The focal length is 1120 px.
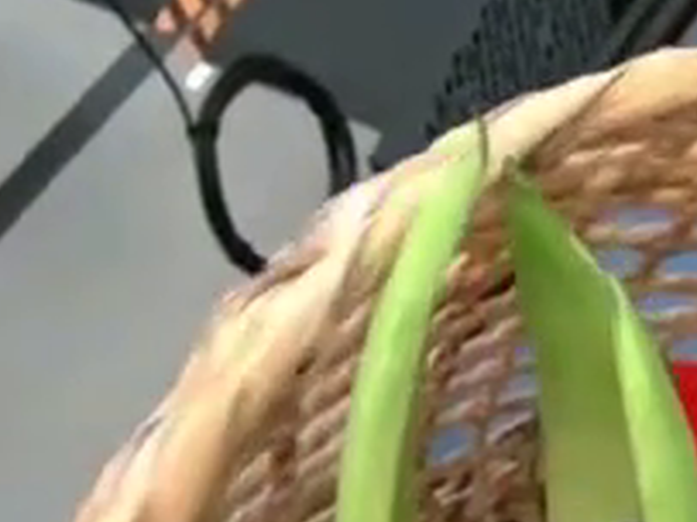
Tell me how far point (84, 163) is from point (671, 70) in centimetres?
169.8

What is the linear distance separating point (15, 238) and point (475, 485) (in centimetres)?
154.1

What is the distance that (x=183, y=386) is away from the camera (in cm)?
14.3

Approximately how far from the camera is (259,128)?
5.574 feet

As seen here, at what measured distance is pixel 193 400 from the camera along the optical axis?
0.458 ft

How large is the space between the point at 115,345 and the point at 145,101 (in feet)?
1.394

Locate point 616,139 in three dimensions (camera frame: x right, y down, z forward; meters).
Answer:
(0.036, -0.017, 0.149)

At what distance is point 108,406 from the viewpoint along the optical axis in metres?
1.529

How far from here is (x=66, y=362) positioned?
1.590 m

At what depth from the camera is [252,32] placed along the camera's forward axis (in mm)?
1806

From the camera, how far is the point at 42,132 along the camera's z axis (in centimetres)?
184.3

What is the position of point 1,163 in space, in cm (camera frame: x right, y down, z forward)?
(-50.3, -13.9, 182.8)

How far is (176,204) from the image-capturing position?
1.688 meters

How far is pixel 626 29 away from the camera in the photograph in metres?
0.458

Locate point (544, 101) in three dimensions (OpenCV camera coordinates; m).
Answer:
(0.025, -0.020, 0.143)

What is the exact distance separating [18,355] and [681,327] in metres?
1.414
